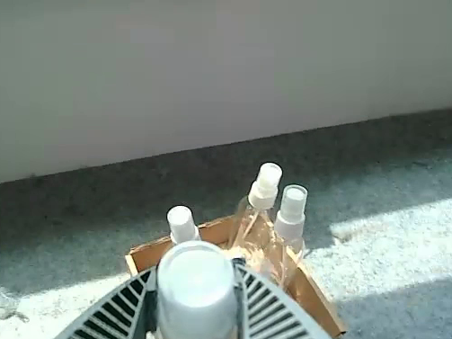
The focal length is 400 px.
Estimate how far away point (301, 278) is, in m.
0.39
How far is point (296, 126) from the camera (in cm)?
55.2
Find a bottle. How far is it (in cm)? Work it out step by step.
Location: (287, 247)
Edges: (274, 234), (303, 239)
Span in pixels = sqrt((303 - 274)^2 + (239 - 234)^2) = 29 px
Actual span: about 2.5 cm
Depth = focal length * actual span / span in pixels = 400 * 2.5 / 29 = 34.5 cm
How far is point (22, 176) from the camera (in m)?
0.49
